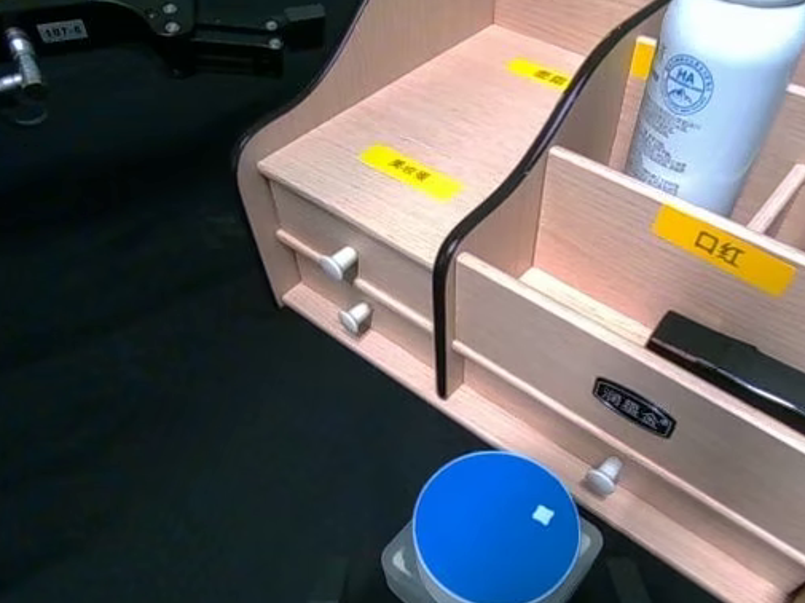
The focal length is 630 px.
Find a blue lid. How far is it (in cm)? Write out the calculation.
Location: (494, 520)
Opposite edges: (413, 530), (579, 530)
Apparent size = 579 − 413 = 166 px
Real size ≈ 5.2 cm
Distance from the camera = focal length × real size / apparent size = 630 × 5.2 / 166 = 19.7 cm
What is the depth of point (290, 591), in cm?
24.0
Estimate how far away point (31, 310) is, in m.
0.331
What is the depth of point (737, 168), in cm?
21.6
